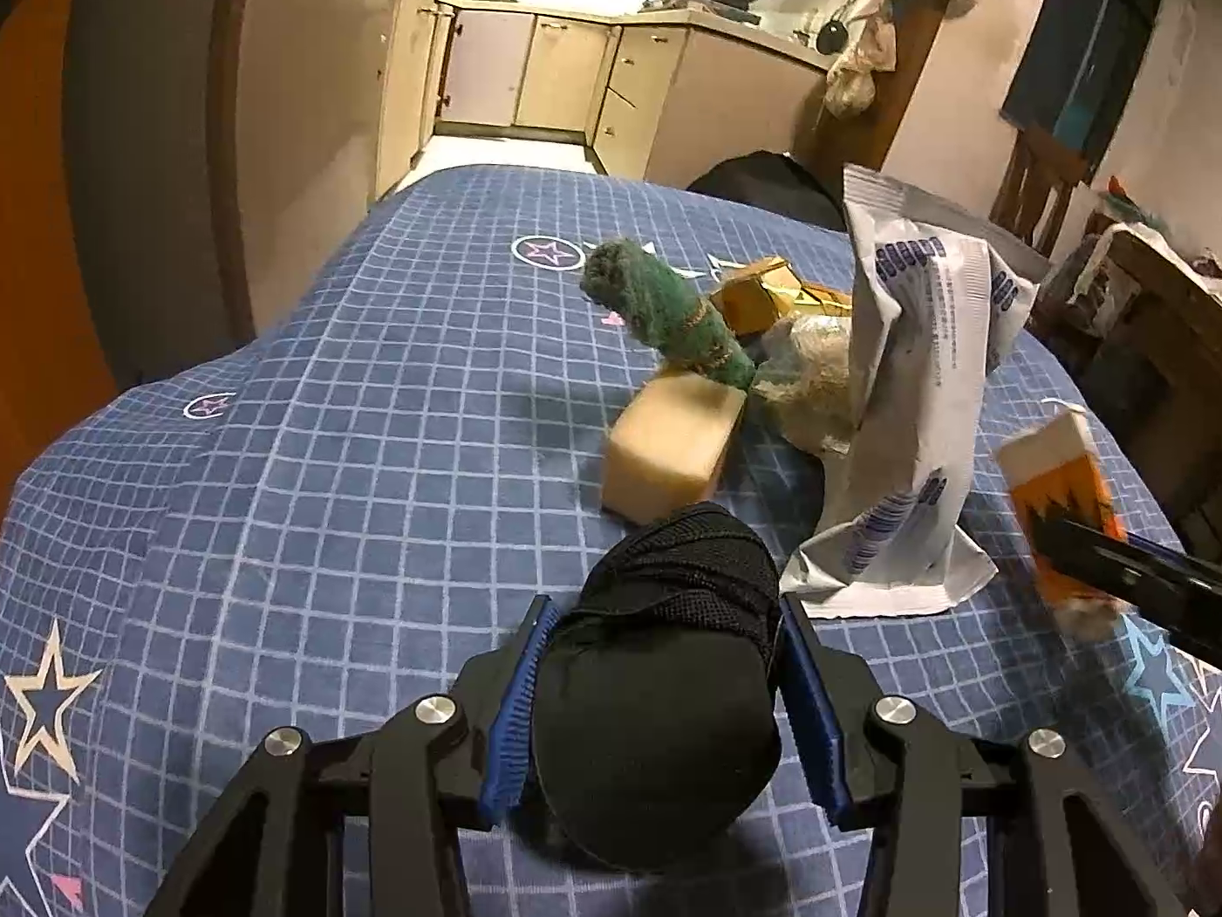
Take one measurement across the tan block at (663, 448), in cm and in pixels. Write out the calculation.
Physical size ≈ 3.3 cm
Opposite edges: (610, 430), (721, 468)
Size in pixels = √((721 − 610)² + (468 − 430)²) = 117 px
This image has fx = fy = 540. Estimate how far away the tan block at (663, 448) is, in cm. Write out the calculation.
Distance = focal length × physical size ÷ size in pixels = 540 × 3.3 ÷ 117 = 15.2 cm
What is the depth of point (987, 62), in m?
1.019
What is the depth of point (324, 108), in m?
0.606
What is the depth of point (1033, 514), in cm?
17.8
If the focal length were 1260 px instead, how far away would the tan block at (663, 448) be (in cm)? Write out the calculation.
Distance = focal length × physical size ÷ size in pixels = 1260 × 3.3 ÷ 117 = 35.5 cm
